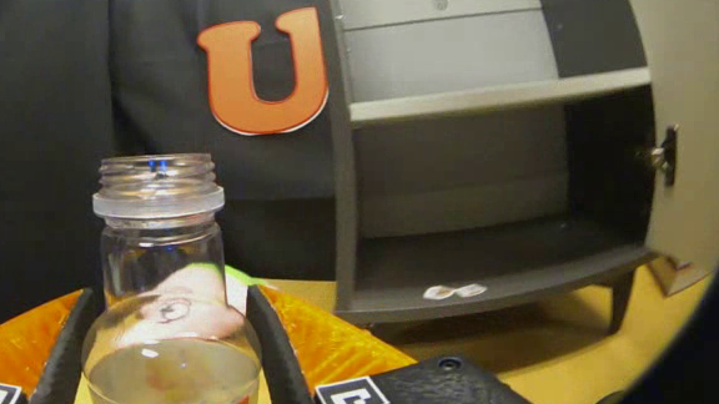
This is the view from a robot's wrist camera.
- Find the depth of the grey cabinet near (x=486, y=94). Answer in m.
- 0.305 m
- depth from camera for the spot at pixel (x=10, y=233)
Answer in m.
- 0.568 m
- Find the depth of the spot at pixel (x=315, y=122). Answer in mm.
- 758 mm
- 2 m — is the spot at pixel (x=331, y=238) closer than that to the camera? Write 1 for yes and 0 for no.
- 1
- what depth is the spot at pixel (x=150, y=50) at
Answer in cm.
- 75.7 cm
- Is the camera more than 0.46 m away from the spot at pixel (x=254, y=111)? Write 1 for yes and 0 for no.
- 1
